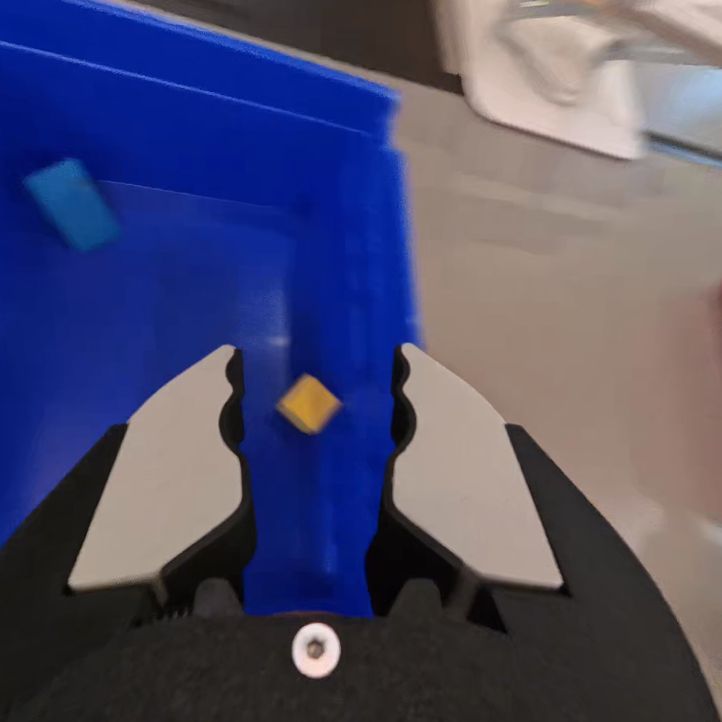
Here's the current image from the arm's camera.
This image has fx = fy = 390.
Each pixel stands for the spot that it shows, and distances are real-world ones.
straight-line distance point (550, 370) to point (259, 84)	30.6cm
point (95, 231) depth estimate	22.0cm
depth to point (275, 364)	25.9cm
point (259, 84) camera depth	19.7cm
depth margin point (620, 390) over point (294, 248)	10.8cm
